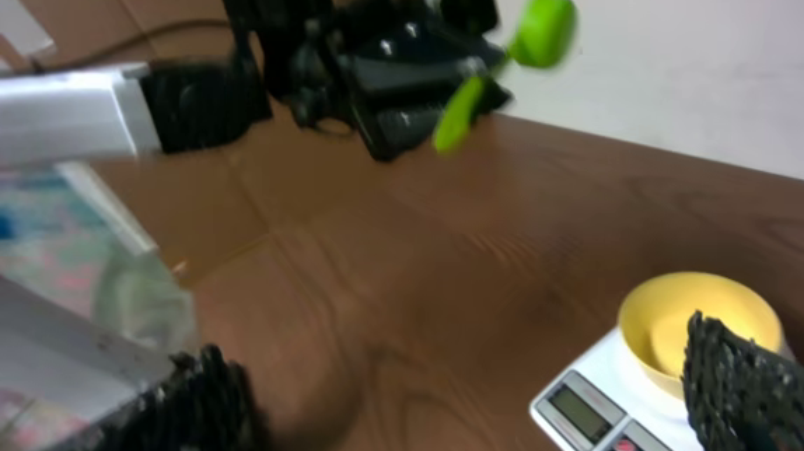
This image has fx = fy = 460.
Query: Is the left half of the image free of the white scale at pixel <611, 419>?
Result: yes
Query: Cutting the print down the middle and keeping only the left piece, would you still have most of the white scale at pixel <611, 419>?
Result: no
